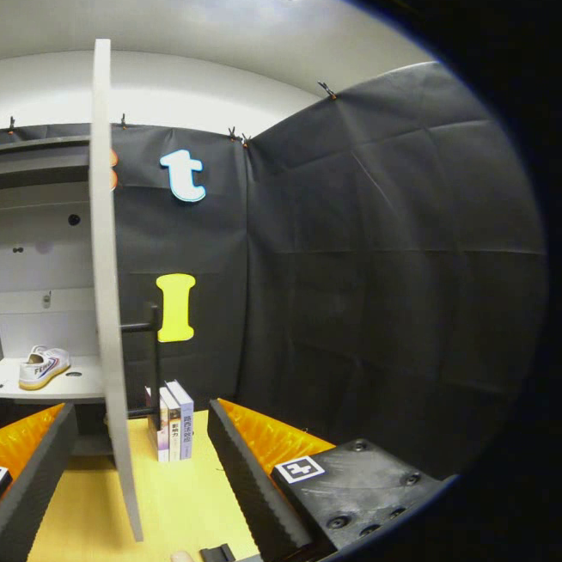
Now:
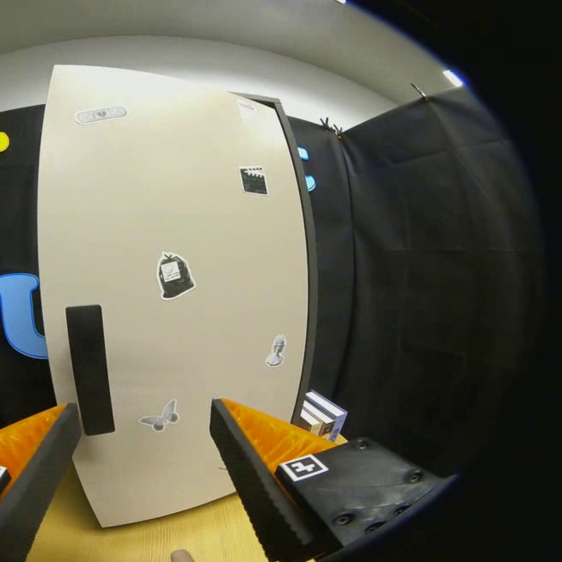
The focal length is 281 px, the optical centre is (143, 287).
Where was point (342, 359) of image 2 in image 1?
[240, 358]
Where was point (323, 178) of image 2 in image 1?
[218, 187]
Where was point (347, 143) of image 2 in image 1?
[251, 150]
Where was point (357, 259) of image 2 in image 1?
[250, 262]
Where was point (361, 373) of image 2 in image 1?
[259, 372]
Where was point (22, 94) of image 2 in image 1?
out of view
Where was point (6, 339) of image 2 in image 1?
out of view
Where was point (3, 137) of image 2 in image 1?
out of view
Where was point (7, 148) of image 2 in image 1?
out of view
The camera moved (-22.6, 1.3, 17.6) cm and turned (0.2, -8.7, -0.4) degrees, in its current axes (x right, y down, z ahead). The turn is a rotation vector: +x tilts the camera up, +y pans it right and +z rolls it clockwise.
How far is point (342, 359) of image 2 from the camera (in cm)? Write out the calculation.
Same point in image 1: (240, 358)
Lens distortion: too large to triangulate
Estimated depth ≈ 91.4 cm
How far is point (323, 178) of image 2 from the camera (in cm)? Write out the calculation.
Same point in image 1: (218, 187)
Lens distortion: too large to triangulate
Estimated depth ≈ 86.6 cm
